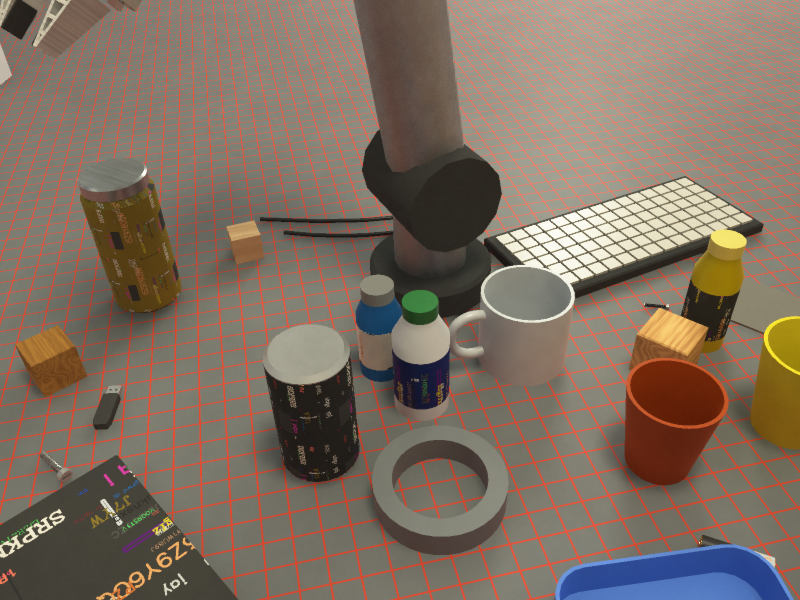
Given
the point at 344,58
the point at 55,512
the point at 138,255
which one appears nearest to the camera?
the point at 55,512

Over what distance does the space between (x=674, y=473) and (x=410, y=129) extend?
363 mm

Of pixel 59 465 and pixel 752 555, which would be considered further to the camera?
pixel 59 465

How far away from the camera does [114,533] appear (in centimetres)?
55.6

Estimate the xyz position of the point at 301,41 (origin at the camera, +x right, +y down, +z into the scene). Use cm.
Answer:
(-18.9, -49.5, 142.0)

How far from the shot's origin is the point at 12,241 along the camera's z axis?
909 mm

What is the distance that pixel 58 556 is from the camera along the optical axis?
0.542 m

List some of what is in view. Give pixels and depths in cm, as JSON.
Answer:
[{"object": "cube", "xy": [668, 339], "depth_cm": 66.5}, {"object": "bottle", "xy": [376, 327], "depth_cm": 65.9}]

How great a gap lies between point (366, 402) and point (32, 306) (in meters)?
0.400

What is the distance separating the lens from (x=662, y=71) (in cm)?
125.5

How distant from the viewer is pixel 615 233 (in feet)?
2.798

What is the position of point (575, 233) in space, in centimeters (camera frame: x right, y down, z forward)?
(20.3, -7.7, 85.9)

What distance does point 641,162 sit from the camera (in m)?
1.014

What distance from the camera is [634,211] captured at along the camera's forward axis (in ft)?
2.913

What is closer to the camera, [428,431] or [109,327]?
[428,431]

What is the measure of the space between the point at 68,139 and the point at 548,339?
2.734ft

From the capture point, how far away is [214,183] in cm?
100.5

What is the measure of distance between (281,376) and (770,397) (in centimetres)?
39.4
